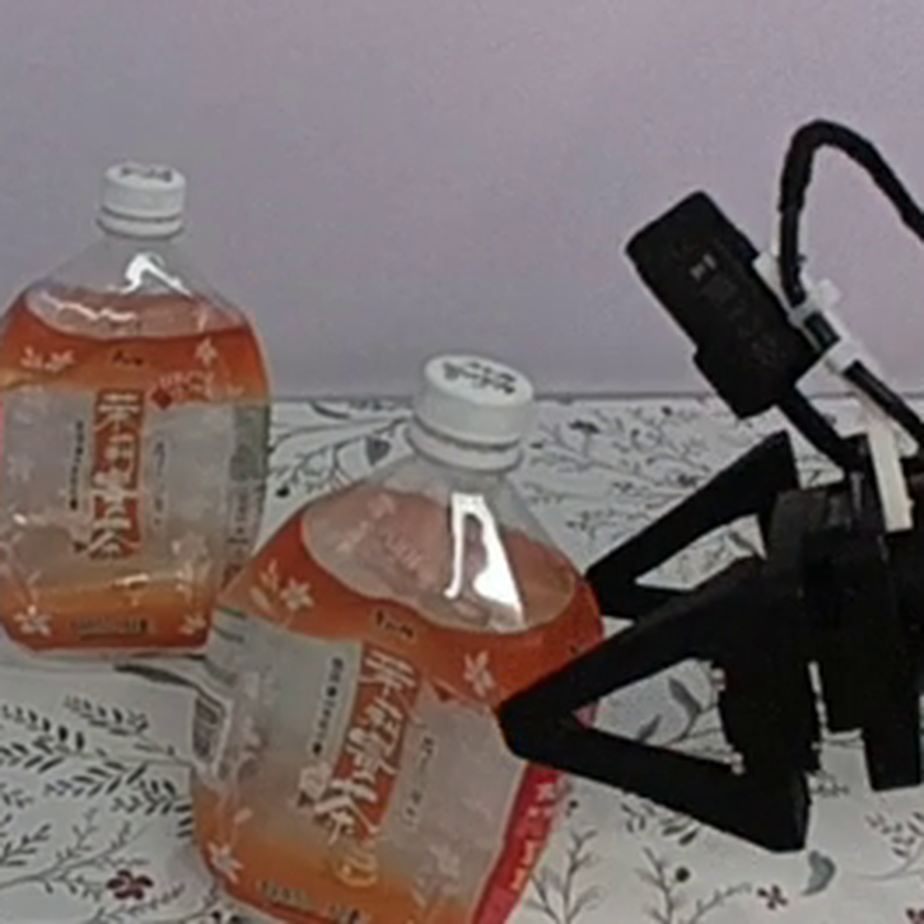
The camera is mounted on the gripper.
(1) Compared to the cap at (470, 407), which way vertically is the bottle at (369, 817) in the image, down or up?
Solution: down
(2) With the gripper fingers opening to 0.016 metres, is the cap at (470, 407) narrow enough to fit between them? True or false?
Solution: false
